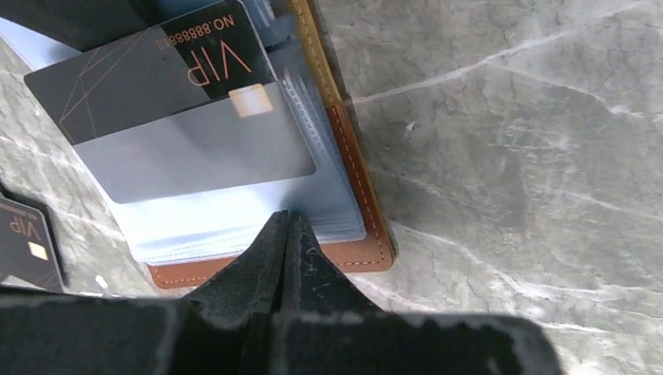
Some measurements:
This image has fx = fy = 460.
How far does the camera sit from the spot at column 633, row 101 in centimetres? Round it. The camera is 11 cm from the spot at column 633, row 101.
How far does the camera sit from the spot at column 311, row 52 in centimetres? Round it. The camera is 12 cm from the spot at column 311, row 52.
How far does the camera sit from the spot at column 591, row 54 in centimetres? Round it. The camera is 11 cm from the spot at column 591, row 54.
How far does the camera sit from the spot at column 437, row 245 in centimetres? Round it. The camera is 14 cm from the spot at column 437, row 245.
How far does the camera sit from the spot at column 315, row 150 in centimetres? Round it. The camera is 13 cm from the spot at column 315, row 150.
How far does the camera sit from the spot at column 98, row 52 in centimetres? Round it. The camera is 12 cm from the spot at column 98, row 52.
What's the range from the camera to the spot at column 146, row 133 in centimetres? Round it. I'd estimate 14 cm.
